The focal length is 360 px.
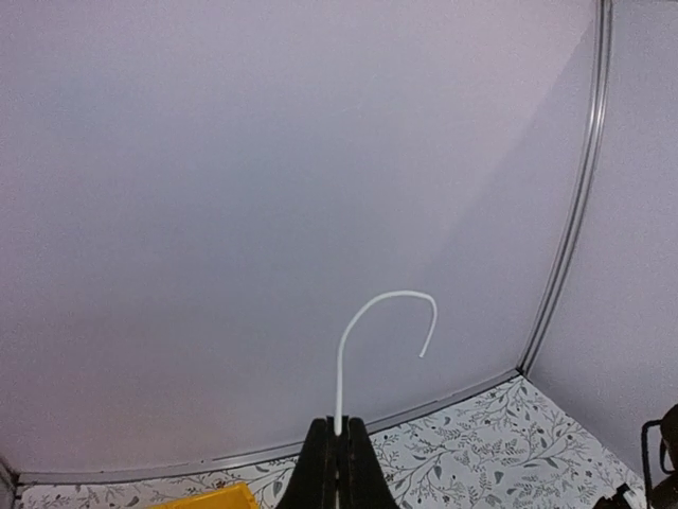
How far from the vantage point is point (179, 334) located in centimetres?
43.8

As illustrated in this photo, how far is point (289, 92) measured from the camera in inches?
15.01

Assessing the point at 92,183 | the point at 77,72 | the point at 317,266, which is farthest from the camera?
the point at 317,266

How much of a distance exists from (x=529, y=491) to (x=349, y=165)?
0.64m

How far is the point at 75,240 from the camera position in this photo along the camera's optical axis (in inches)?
13.40

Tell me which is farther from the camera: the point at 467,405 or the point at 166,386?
the point at 467,405

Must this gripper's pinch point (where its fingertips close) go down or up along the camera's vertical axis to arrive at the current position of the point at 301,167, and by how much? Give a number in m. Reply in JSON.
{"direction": "up", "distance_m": 0.150}

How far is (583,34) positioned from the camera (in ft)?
1.72

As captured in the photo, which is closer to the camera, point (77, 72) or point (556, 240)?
point (77, 72)

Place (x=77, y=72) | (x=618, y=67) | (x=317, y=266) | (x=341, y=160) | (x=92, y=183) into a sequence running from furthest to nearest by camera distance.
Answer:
(x=618, y=67) → (x=317, y=266) → (x=341, y=160) → (x=92, y=183) → (x=77, y=72)

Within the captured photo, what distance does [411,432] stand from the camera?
2.090 feet

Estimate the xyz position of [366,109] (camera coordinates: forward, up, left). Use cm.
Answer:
(42.6, 17.4, -3.8)

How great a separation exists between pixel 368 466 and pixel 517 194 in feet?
2.09

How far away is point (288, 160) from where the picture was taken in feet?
1.35

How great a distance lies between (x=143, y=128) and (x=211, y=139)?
0.252ft

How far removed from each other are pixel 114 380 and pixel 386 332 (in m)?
0.43

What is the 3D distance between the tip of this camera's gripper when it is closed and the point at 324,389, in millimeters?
522

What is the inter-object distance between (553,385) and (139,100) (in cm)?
101.6

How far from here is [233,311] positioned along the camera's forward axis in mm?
458

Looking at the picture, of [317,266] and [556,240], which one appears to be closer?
[317,266]

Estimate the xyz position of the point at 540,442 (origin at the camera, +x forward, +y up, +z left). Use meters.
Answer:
(0.593, -0.400, -0.425)

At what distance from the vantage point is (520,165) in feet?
1.88

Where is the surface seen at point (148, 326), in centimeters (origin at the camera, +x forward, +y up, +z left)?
(41.6, -9.8, 24.1)

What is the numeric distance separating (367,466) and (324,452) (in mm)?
11

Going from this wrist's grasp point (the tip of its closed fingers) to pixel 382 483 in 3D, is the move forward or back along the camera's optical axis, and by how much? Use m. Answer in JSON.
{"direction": "back", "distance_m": 0.032}

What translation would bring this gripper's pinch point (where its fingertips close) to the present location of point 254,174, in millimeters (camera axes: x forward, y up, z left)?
(309, 138, 94)

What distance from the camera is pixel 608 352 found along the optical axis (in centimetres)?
62.7
